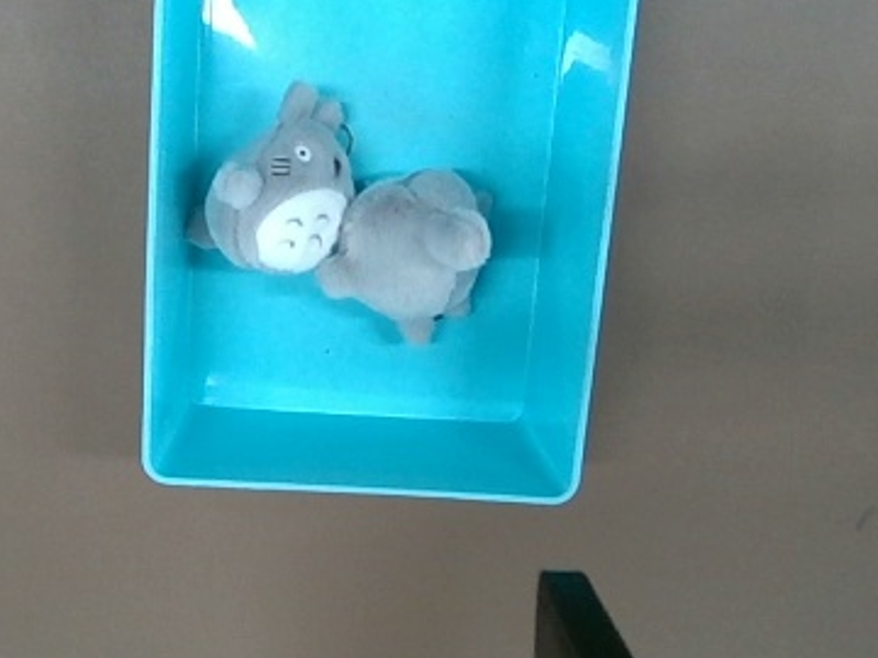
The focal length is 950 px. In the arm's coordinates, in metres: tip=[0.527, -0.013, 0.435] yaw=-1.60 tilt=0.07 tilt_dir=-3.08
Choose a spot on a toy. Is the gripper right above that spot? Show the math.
Toy: pixel (415, 244)
Going straight down, the gripper lands at: (295, 273)
Error right in the picture ≈ 0.066 m
Error up in the picture ≈ 0.018 m
Picture right, in the arm's axes = (cos(yaw), sin(yaw)) = (cos(-1.60), sin(-1.60)) = (-0.029, -1.000)
Picture up, in the arm's axes = (-sin(yaw), cos(yaw)) = (1.000, -0.029)
Move = error right * picture right + error up * picture up = 0.066 * (-0.029, -1.000) + 0.018 * (1.000, -0.029) = (0.016, -0.067) m
New position = tip + move = (0.527, -0.013) + (0.016, -0.067) = (0.543, -0.080) m
Length of the move = sqrt(0.016^2 + (-0.067)^2) = 0.069 m
Lined up (within 0.02 m)? 0.069 >= 0.02, so no
